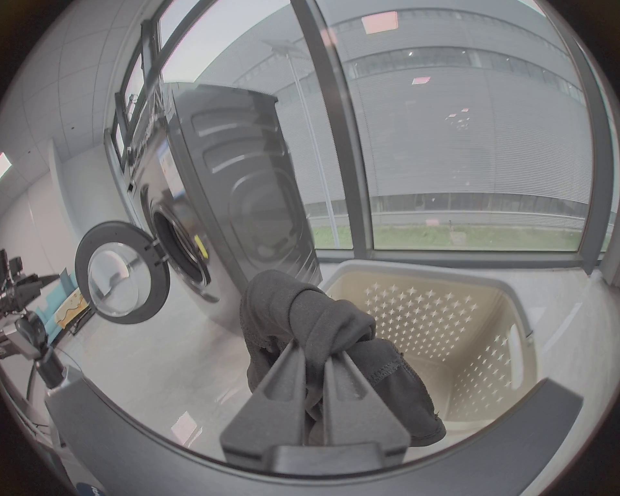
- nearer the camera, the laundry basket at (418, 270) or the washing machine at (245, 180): laundry basket
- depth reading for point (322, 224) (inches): 37
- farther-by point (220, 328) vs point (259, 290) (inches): 25
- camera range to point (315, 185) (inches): 32
